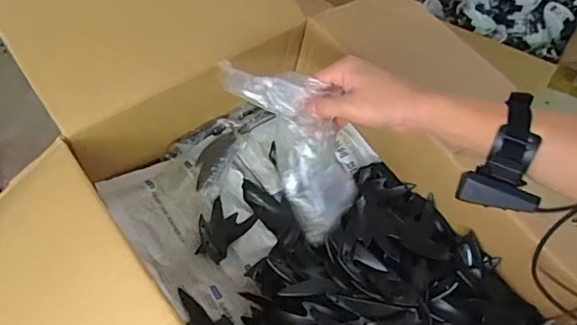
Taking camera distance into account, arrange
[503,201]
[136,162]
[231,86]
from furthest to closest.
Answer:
[136,162]
[231,86]
[503,201]

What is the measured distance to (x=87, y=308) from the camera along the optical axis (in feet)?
1.544

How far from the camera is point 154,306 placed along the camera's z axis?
456 mm

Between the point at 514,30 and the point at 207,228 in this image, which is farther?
the point at 514,30

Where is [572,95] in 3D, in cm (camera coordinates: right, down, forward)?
(92.8, -22.0, 159.1)

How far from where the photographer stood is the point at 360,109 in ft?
1.501

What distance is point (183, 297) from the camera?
59.6 centimetres

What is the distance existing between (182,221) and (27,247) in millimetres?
194

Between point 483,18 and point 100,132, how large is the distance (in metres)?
1.246

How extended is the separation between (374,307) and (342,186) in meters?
0.144

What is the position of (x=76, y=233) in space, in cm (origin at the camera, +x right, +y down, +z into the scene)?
(-21.0, 7.1, 48.3)

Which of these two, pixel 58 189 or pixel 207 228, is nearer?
pixel 58 189

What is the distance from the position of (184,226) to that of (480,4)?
1.220 metres

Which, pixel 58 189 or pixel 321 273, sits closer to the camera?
pixel 58 189

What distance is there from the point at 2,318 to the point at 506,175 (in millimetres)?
508

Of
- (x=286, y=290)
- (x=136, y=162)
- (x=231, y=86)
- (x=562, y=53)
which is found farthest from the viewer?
(x=562, y=53)

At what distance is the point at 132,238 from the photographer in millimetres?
607

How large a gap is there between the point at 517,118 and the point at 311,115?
193 mm

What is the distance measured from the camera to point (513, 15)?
1.450 meters

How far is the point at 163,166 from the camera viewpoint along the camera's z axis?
26.55 inches

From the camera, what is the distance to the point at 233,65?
508mm

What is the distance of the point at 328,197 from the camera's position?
522mm

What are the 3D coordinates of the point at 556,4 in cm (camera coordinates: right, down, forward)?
(80.4, -47.4, 146.0)
